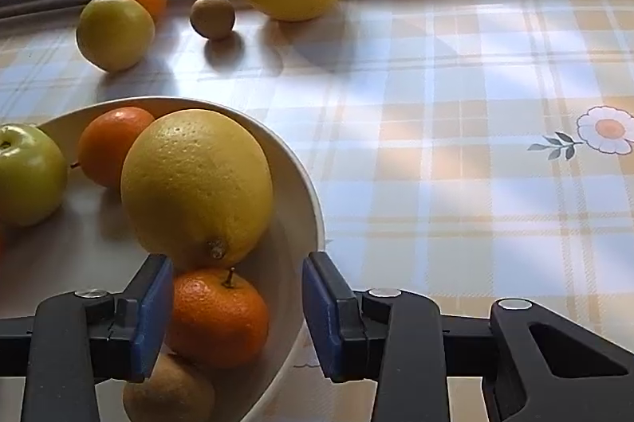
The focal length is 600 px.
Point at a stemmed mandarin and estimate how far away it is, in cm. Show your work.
Position in the image: (217, 316)
Edge pixels: (214, 368), (225, 270)
Size in the image = sqrt((225 - 214)^2 + (368 - 270)^2) = 99 px
True size: about 3.5 cm
Distance from the camera = focal length * true size / size in the image = 600 * 3.5 / 99 = 21.2 cm
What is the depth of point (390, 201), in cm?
25.8
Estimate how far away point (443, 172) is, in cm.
26.1
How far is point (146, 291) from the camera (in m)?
0.109
